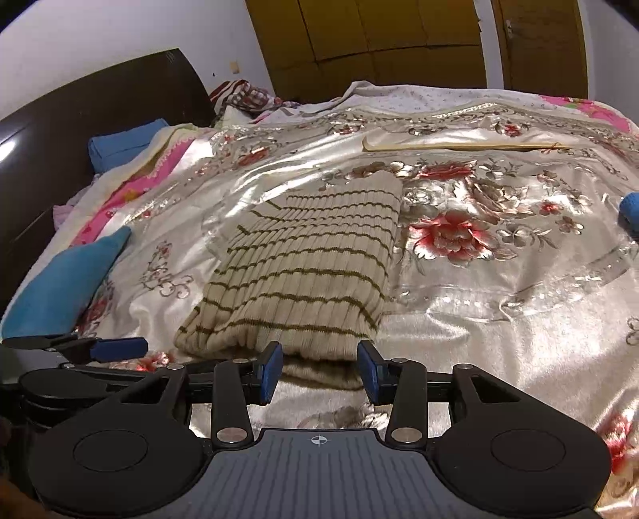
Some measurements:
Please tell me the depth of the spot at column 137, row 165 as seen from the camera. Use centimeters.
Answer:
About 73.9 centimeters.
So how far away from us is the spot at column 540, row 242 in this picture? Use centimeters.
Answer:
About 27.5 centimeters.
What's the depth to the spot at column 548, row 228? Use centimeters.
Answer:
About 28.6 centimeters.
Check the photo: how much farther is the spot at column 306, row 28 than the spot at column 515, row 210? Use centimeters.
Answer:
About 136.6 centimeters.
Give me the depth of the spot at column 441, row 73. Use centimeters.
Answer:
About 166.0 centimeters.
